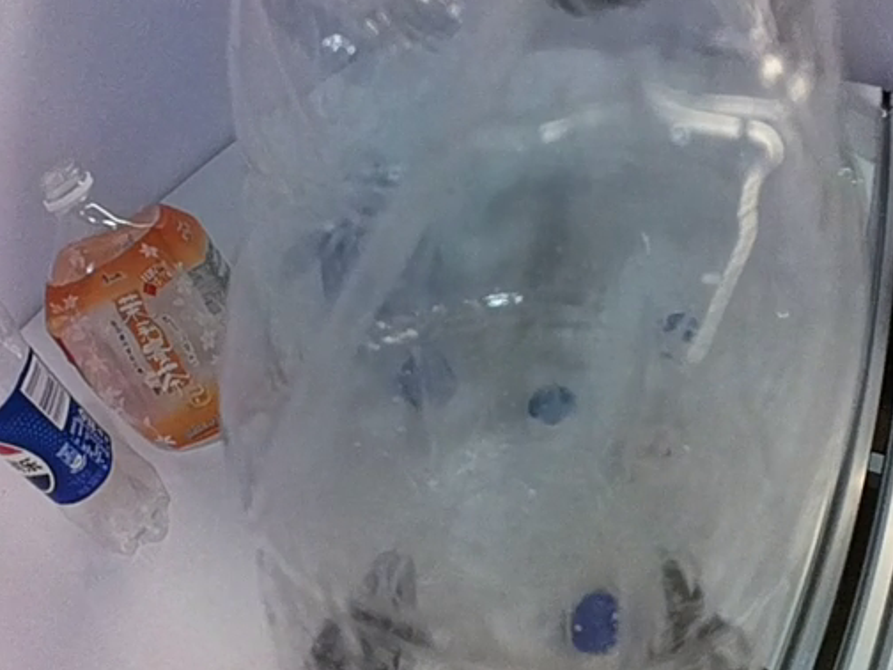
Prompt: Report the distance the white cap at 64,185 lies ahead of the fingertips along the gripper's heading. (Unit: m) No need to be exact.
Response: Along the gripper's pointing direction, the white cap at 64,185 lies ahead of the fingertips by 0.18 meters.

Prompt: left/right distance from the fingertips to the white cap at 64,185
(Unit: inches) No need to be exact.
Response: To line the gripper up with the white cap at 64,185, it needs to move 9 inches to the left.

